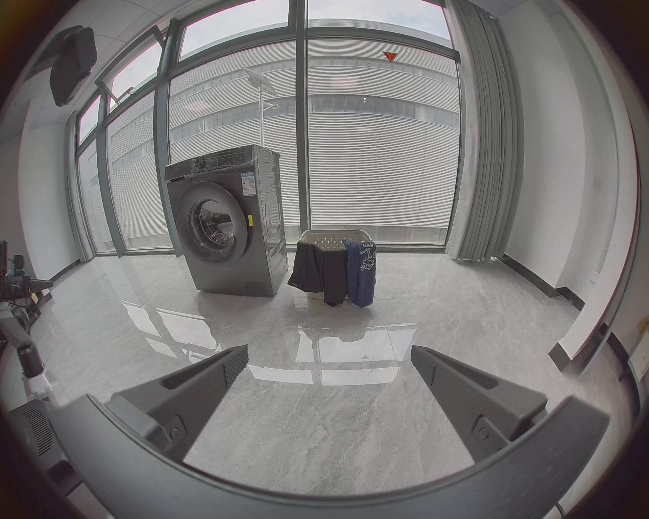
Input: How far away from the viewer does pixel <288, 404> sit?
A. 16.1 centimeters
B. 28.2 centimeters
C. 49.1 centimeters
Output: C. 49.1 centimeters
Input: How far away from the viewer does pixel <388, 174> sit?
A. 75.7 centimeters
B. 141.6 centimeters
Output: B. 141.6 centimeters
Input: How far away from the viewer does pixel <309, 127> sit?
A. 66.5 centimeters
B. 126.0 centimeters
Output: B. 126.0 centimeters
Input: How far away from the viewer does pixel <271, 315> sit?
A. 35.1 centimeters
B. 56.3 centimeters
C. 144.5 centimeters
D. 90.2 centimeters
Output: D. 90.2 centimeters
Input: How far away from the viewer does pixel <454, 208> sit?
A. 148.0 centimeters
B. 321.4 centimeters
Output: A. 148.0 centimeters
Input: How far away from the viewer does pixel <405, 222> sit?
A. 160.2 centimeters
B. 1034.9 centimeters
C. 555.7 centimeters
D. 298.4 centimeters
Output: A. 160.2 centimeters
